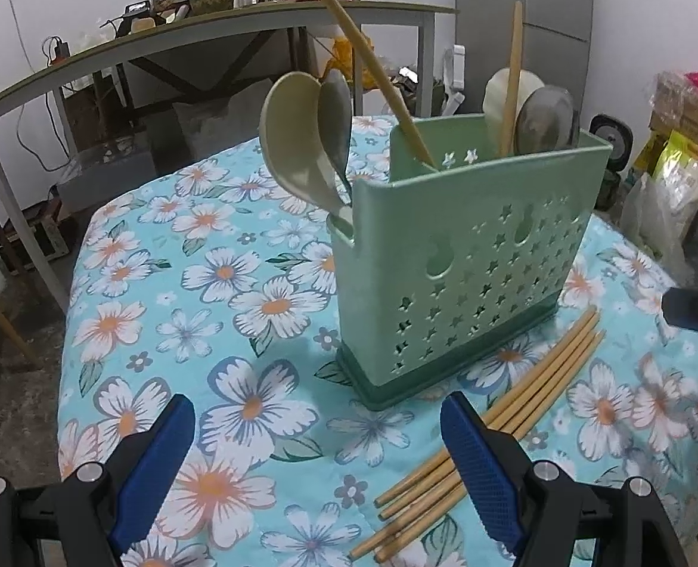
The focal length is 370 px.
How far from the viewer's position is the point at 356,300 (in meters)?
0.178

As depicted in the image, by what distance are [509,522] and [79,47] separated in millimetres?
1669

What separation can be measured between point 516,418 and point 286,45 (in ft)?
5.810

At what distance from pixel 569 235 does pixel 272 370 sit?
214mm

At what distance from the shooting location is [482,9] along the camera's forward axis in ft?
5.033

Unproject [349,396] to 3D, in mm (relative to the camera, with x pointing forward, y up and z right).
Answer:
(213, -67, 1)

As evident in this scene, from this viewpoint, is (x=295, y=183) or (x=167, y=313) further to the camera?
(x=167, y=313)

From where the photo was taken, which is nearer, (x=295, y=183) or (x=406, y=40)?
(x=295, y=183)

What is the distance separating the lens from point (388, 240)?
0.443 ft

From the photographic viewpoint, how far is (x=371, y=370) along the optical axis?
192mm

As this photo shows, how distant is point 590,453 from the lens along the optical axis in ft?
0.564

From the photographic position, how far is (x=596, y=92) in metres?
1.633

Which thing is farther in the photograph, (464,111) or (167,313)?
(464,111)

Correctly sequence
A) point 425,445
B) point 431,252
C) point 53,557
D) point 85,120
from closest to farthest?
point 431,252, point 425,445, point 53,557, point 85,120

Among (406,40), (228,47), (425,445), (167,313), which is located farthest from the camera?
(406,40)

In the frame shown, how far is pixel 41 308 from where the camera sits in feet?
3.116

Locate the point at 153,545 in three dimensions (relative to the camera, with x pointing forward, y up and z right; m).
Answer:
(0.131, -0.133, -0.097)

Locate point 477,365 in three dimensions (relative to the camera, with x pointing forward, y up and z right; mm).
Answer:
(224, -52, 84)

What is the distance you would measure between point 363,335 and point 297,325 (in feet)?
0.271

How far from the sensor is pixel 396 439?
189mm

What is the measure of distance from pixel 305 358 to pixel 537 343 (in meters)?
0.165

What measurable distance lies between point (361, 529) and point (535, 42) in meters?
2.079

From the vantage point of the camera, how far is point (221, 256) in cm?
31.0
